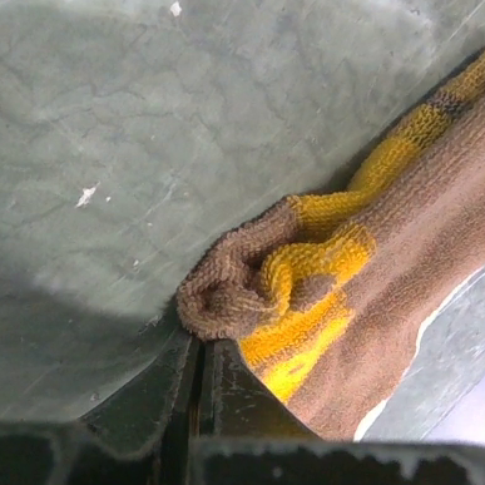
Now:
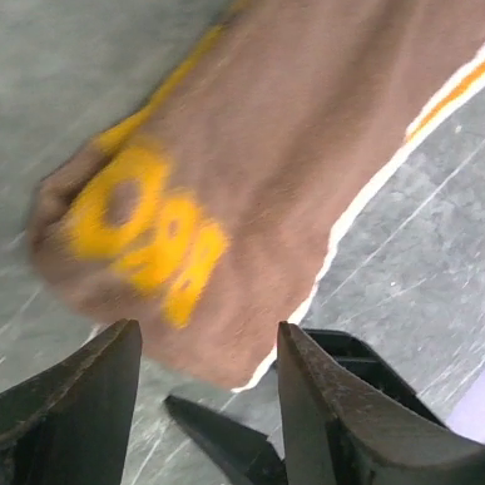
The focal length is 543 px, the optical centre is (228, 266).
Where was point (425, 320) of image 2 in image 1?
[406, 403]
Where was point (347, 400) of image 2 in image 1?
on the gripper
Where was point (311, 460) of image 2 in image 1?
on the gripper
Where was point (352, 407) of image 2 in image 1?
on the gripper
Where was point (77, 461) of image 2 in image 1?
on the gripper
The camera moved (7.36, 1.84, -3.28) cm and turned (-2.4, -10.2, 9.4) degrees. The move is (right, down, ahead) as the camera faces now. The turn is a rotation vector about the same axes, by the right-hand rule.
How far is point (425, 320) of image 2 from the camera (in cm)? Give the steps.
Match in image 1: (406, 403)
Lens distortion: small
Corrected for the turn = (406, 403) rotated by (2.4, 10.2, -9.4) degrees = (539, 348)
Shift in x = 539 - 425 = 114 px
Pixels from centre = 539 - 228 = 311 px
Depth = (focal length × move right - pixels from centre × move ahead) / shift = (543 × 7.36 - 311 × (-3.28)) / 114 = (3996.48 - (-1020.08)) / 114 = 5016.56 / 114 = 44.0 cm
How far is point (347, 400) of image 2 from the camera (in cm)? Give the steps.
Match in image 1: it moves with the camera, so can't triangulate
Depth by eye ≈ 9.0 cm
